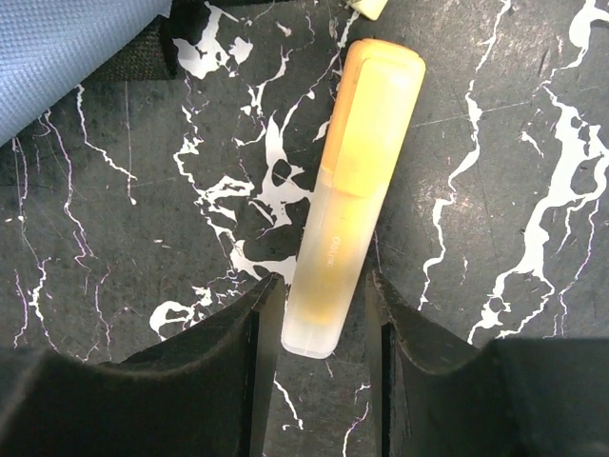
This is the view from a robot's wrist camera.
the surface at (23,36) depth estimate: 10 centimeters
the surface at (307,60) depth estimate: 13 centimeters
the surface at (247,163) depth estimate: 15 centimeters
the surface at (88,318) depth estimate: 19 centimeters
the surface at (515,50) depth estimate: 12 centimeters
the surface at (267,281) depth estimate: 13 centimeters
